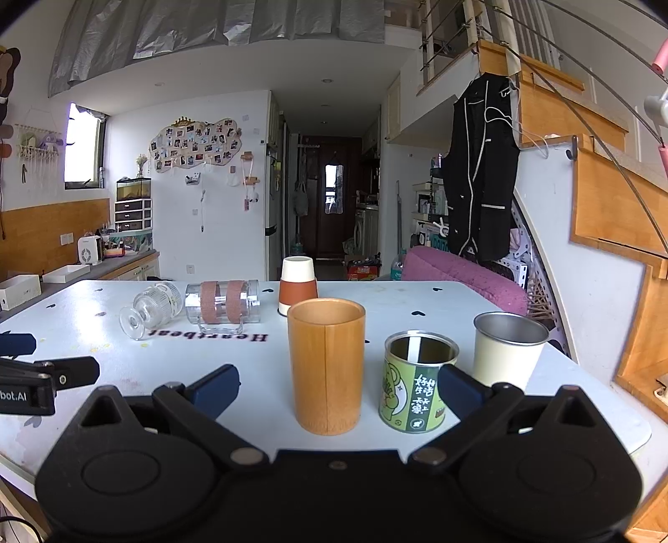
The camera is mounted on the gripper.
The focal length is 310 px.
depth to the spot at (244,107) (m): 2.281
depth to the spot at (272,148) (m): 2.596
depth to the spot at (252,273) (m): 2.707
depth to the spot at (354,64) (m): 1.739
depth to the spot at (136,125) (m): 2.183
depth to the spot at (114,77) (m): 1.365
